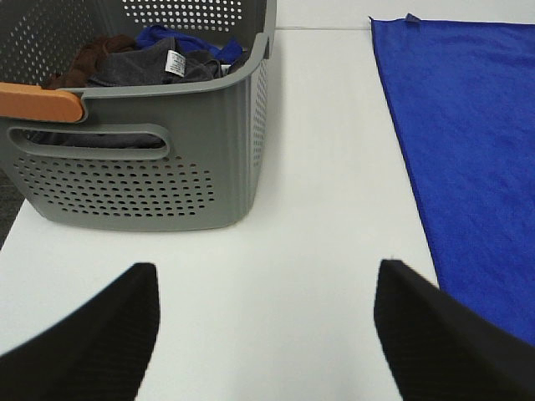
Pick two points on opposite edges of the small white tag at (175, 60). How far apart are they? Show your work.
True span ≈ 2.6 cm
Opposite edges: (174, 73), (177, 53)
Apparent span = √((177 − 174)² + (73 − 53)²) = 20 px
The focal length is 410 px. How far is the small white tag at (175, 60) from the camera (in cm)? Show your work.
Distance = focal length × true span ÷ apparent span = 410 × 2.6 ÷ 20 = 53.3 cm
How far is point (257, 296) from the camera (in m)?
0.381
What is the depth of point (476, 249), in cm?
41.2
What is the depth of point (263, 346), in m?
0.352
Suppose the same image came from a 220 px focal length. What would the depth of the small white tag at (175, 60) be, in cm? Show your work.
Distance = focal length × true span ÷ apparent span = 220 × 2.6 ÷ 20 = 28.6 cm
